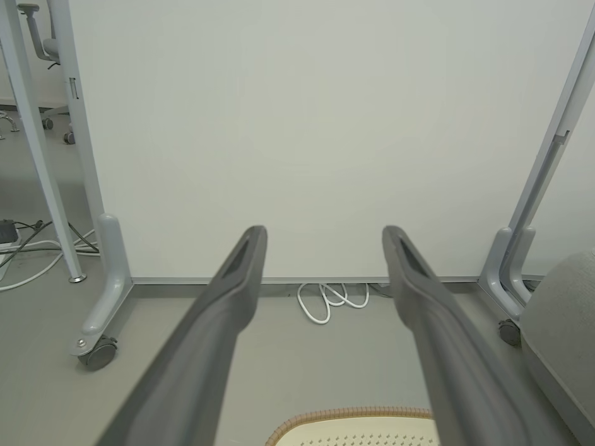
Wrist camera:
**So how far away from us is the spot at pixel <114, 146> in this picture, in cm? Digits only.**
63

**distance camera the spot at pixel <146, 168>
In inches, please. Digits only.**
26

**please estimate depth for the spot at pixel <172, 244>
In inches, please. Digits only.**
29

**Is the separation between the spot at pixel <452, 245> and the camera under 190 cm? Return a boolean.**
true

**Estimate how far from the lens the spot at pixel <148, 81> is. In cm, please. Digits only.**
57

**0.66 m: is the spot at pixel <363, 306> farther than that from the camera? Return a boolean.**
true

